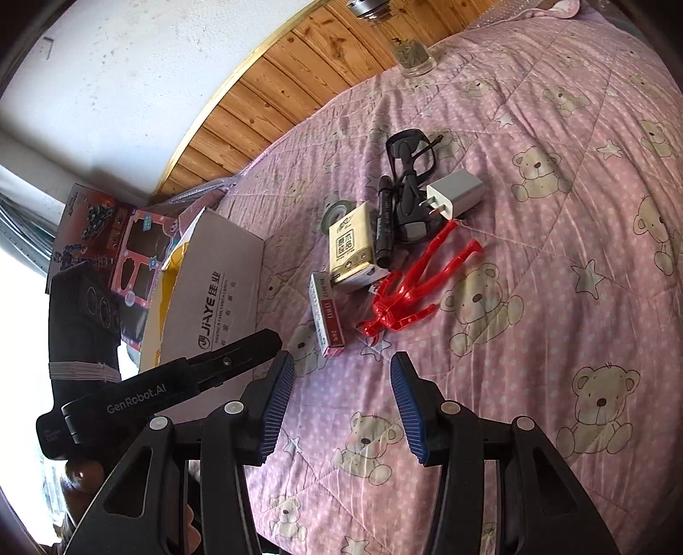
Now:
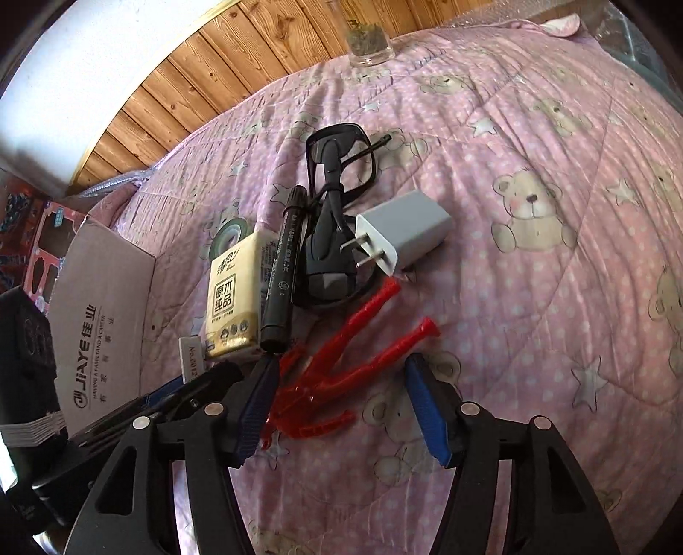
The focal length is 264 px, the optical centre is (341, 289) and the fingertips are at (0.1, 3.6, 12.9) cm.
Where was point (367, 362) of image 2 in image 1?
[440, 271]
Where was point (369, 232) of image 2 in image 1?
[435, 195]
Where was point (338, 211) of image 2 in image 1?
[415, 187]
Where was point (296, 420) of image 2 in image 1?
[397, 315]
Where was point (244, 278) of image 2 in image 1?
[360, 229]
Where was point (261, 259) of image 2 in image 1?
[369, 218]
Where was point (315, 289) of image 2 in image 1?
[406, 233]
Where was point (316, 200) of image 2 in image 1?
[398, 183]
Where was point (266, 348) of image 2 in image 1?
[381, 264]
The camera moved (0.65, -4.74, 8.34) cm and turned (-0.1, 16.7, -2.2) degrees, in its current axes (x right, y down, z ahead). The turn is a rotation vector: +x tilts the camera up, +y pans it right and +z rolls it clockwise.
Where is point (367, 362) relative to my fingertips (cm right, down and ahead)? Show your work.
Same point in image 1: (440, 271)
Lens distortion: small
With the camera's turn undone = (440, 271) rotated by (0.1, -16.7, 2.2) degrees = (359, 274)
Disparity in y = 274 - 362 = -88 px
Pixels from centre = 274 - 289 = -15 px
Depth = (focal length * move down - pixels from centre * move ahead) / disparity = (264 * (-4.74) - (-15) * 8.34) / (-88) = (-1251.36 - (-125.1)) / (-88) = -1126.26 / (-88) = 12.8 cm
Right of the camera = (x - centre x) * depth / focal length = (367 - 341) * 12.8 / 264 = 1.3 cm
Down from the camera = (y - centre y) * depth / focal length = (362 - 289) * 12.8 / 264 = 3.5 cm
From the fingertips = (right, down, depth) - fingertips = (1.3, 3.5, 12.8) - (0.1, 3.6, 12.9) = (1.2, -0.1, -0.1) cm
Between the fingers? yes
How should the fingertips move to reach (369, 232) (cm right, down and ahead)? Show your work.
Same point in image 1: (435, 195)
Lens distortion: too large to triangulate
Depth by eye: about 12.5 cm
Right of the camera = (x - centre x) * depth / focal length = (369 - 341) * 12.5 / 264 = 1.3 cm
Down from the camera = (y - centre y) * depth / focal length = (232 - 289) * 12.5 / 264 = -2.7 cm
From the fingertips = (right, down, depth) - fingertips = (1.3, -2.7, 12.5) - (0.1, 3.6, 12.9) = (1.2, -6.3, -0.4) cm
Between the fingers? no
